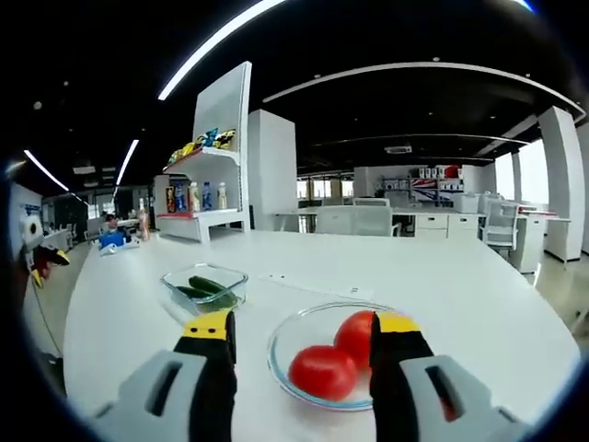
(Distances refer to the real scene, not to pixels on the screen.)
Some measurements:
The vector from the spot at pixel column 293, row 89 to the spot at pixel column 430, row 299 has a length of 3.25 m.
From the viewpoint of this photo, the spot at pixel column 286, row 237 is 1.09 m away.
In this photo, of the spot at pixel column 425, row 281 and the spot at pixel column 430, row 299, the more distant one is the spot at pixel column 425, row 281.
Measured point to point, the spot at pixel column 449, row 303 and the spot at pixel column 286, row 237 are 0.89 m apart.
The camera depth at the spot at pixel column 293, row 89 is 2.59 m.
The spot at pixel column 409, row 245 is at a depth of 0.77 m.
